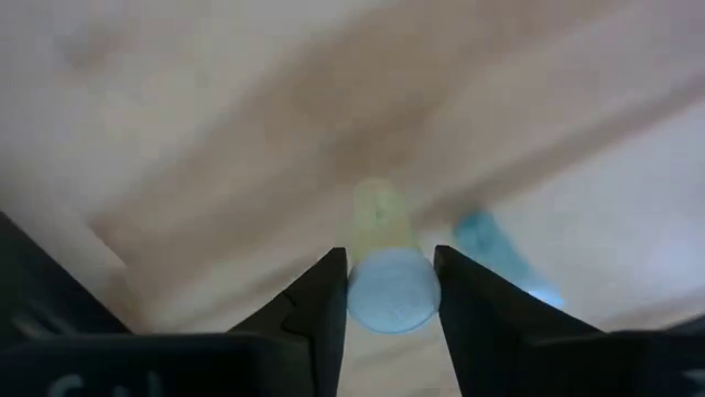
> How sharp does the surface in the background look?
Blurry and out of focus
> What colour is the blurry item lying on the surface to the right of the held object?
It is a light blue or teal colour.
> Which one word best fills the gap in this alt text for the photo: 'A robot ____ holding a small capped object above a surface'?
Gripper
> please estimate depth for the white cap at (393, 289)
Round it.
0.09 m
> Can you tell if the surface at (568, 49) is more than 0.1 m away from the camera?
yes
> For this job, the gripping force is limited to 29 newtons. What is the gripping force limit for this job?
The gripping force limit is 29 newtons.
